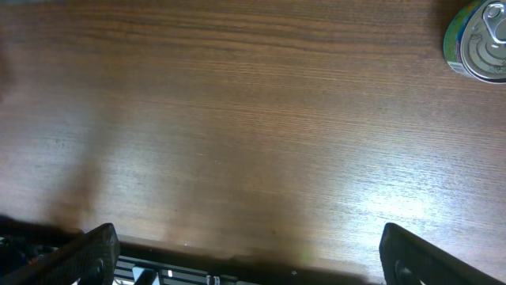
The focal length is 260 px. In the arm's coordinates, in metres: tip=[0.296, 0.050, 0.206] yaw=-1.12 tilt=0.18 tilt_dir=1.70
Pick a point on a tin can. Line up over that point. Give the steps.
Tin can: at (475, 36)
Going straight down, the gripper lands at: (283, 104)
Gap right in the picture ≈ 0.157 m
Gap up in the picture ≈ 0.073 m
Picture right, in the arm's axes = (cos(yaw), sin(yaw)) = (cos(-1.12), sin(-1.12)) = (0.436, -0.900)
Picture up, in the arm's axes = (-sin(yaw), cos(yaw)) = (0.900, 0.436)
Move = gap right × picture right + gap up × picture up = 0.157 × (0.436, -0.900) + 0.073 × (0.900, 0.436) = (0.134, -0.109) m
Goal = tip + move = (0.296, 0.050) + (0.134, -0.109) = (0.430, -0.059) m
Length of the move = √(0.134² + (-0.109)²) = 0.173 m
Lined up before the move (within 0.02 m)? 0.173 ≥ 0.02, so no
